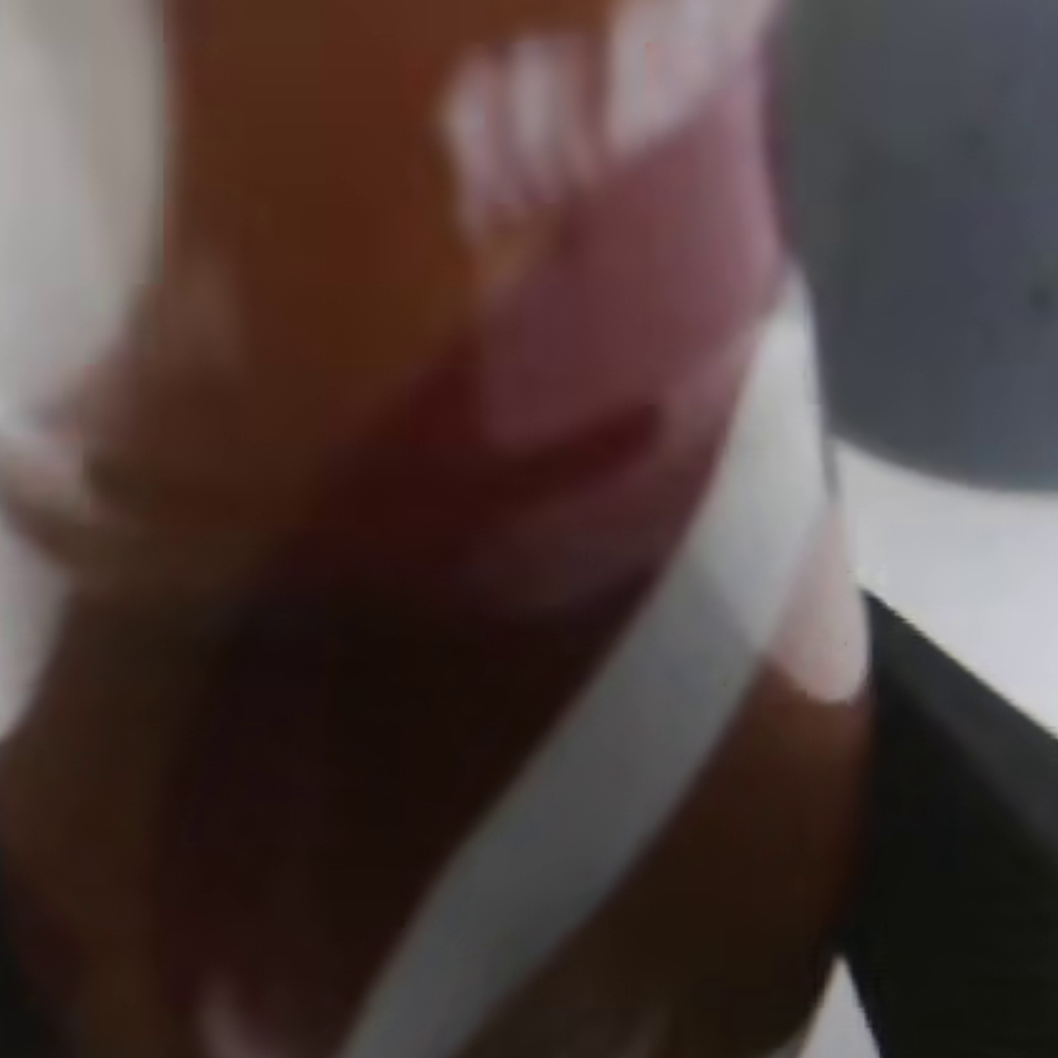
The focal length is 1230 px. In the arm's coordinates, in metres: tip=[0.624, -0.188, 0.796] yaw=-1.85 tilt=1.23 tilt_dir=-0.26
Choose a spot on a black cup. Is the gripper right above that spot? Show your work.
Black cup: at (1034, 139)
Where the gripper would land: (489, 855)
Error right in the picture ≈ 0.065 m
Error up in the picture ≈ 0.053 m
Picture right, in the arm's axes = (cos(yaw), sin(yaw)) = (cos(-1.85), sin(-1.85)) = (-0.276, -0.961)
Picture up, in the arm's axes = (-sin(yaw), cos(yaw)) = (0.961, -0.276)
Move = error right · picture right + error up · picture up = 0.065 · (-0.276, -0.961) + 0.053 · (0.961, -0.276) = (0.033, -0.077) m
New position = tip + move = (0.624, -0.188) + (0.033, -0.077) = (0.657, -0.265) m
Distance to move = √(0.033² + (-0.077)²) = 0.084 m
Lined up (within 0.02 m)? 0.084 ≥ 0.02, so no
